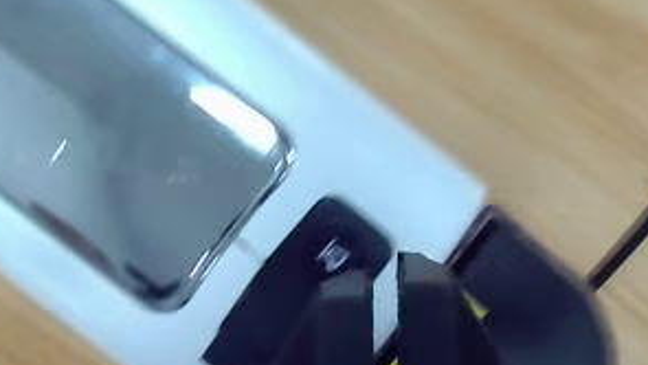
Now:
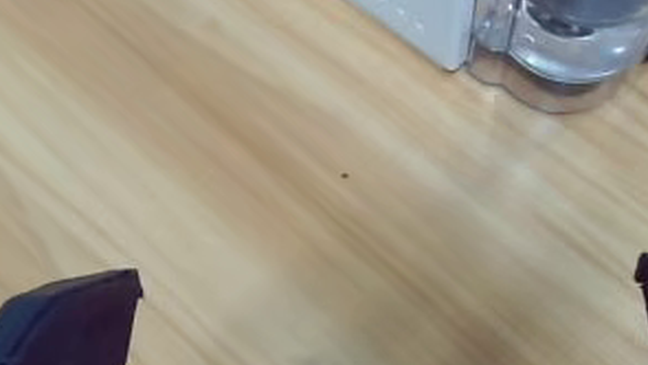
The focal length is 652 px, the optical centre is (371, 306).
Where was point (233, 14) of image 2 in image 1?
hidden
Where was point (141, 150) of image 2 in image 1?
out of view
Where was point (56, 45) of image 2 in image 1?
out of view
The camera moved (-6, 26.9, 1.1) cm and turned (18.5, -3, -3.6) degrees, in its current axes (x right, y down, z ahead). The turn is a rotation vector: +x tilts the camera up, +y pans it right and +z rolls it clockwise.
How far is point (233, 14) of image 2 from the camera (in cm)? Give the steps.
Match in image 1: hidden, so can't triangulate
Estimated depth ~ 33.9 cm
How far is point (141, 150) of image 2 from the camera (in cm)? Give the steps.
Match in image 1: out of view, so can't triangulate
Estimated depth ~ 32.0 cm
